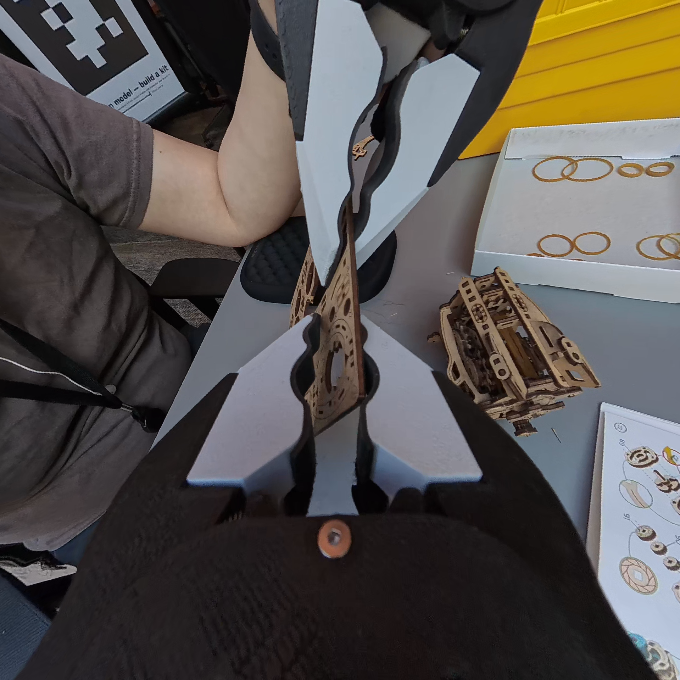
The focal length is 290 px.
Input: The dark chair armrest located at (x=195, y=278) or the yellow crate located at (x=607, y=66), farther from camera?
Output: The dark chair armrest.
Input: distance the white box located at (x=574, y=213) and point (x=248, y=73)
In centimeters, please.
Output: 32.2 cm.
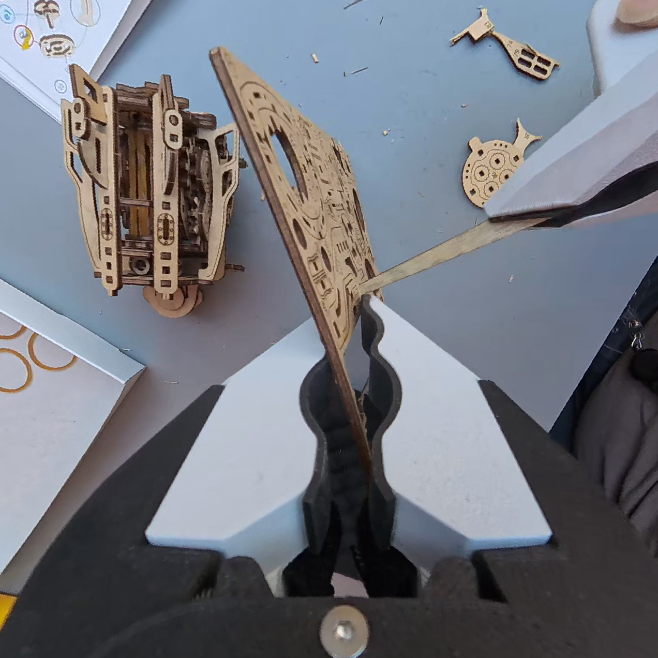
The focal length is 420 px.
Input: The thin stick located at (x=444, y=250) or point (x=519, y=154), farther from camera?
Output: Point (x=519, y=154).
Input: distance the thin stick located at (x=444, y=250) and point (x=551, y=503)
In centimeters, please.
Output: 9.4 cm.
